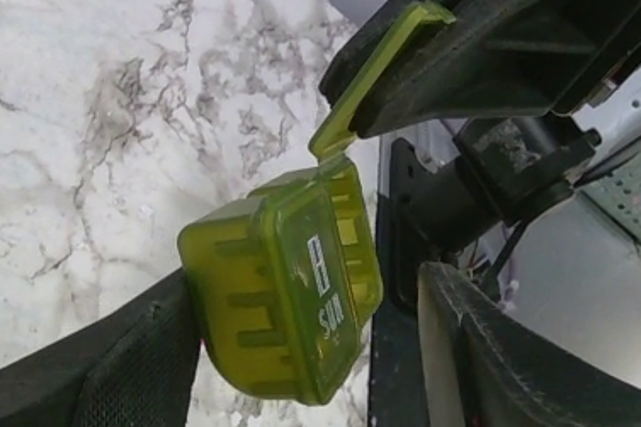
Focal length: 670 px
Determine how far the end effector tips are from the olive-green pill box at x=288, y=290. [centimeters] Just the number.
1.8

